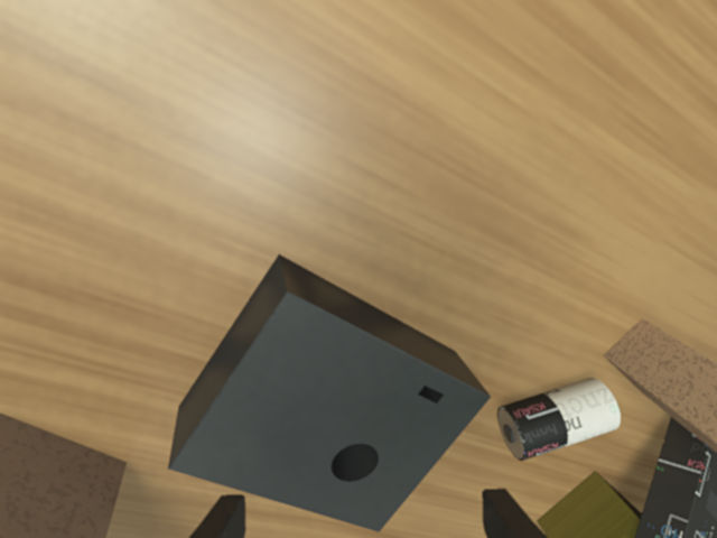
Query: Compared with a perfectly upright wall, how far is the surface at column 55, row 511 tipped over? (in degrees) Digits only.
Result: 0
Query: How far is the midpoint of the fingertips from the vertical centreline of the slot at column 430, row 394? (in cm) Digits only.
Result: 3.7
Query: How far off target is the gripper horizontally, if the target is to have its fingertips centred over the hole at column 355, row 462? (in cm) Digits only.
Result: 3.0
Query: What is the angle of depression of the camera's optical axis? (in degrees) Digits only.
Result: 63
